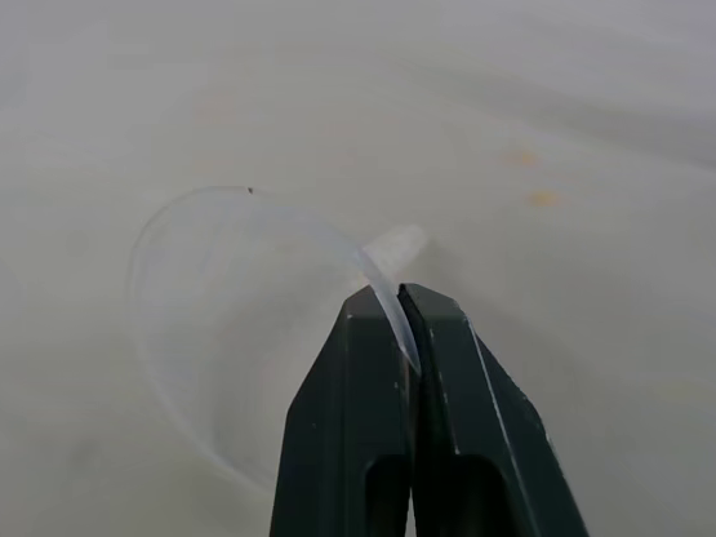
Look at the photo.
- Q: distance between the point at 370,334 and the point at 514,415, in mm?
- 21 mm or so.
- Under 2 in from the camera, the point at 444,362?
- nope
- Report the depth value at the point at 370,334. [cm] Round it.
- Maybe 7 cm.
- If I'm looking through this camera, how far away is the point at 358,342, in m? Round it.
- It's roughly 0.07 m from the lens.
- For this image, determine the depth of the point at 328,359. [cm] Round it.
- It's about 7 cm away.
